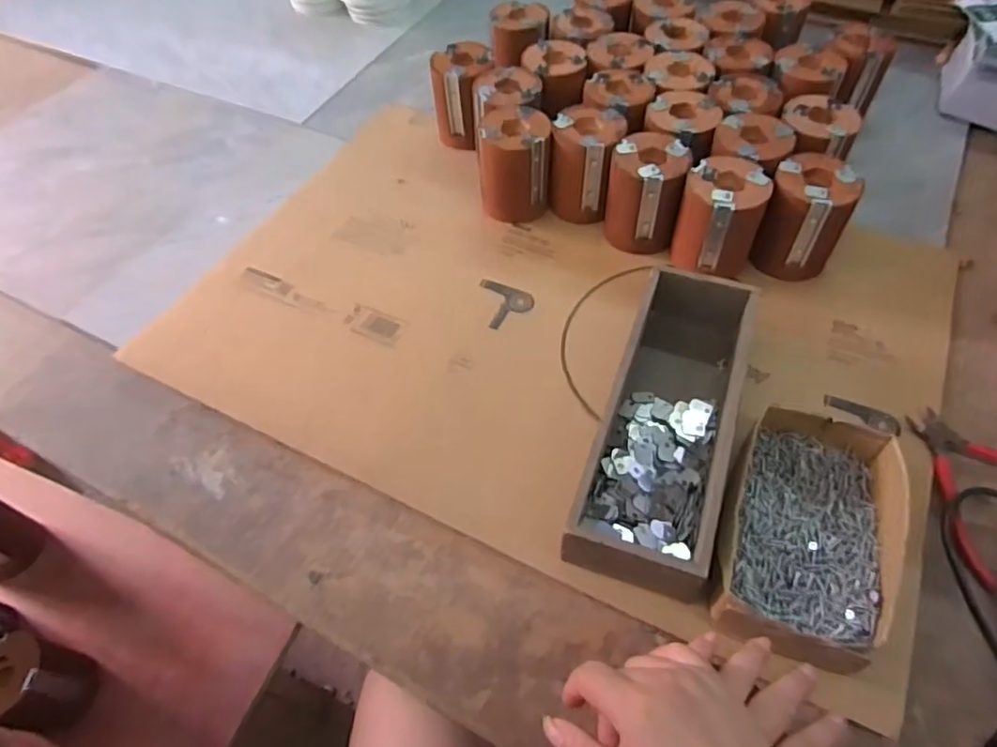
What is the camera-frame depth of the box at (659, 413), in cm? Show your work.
Edges: (719, 277), (627, 581)
Physical size parallel to the image plane ≈ 26.5 cm
Size in pixels = √((719 − 627)² + (581 − 277)²) = 318 px
Focal length ≈ 610 px
Depth = focal length × physical size / size in pixels = 610 × 26.5 / 318 = 50.8 cm
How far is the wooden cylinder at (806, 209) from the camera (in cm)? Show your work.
Edges: (827, 155), (786, 281)
Physical size parallel to the image plane ≈ 13.3 cm
Size in pixels = √((827 − 786)² + (281 − 155)²) = 133 px
Depth = focal length × physical size / size in pixels = 610 × 13.3 / 133 = 61.0 cm
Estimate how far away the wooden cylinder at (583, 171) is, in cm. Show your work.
Edges: (596, 106), (564, 220)
Physical size parallel to the image plane ≈ 13.2 cm
Size in pixels = √((596 − 564)² + (220 − 106)²) = 118 px
Depth = focal length × physical size / size in pixels = 610 × 13.2 / 118 = 68.2 cm
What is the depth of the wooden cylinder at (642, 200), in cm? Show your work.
Edges: (659, 133), (625, 252)
Physical size parallel to the image plane ≈ 13.1 cm
Size in pixels = √((659 − 625)² + (252 − 133)²) = 124 px
Depth = focal length × physical size / size in pixels = 610 × 13.1 / 124 = 64.4 cm
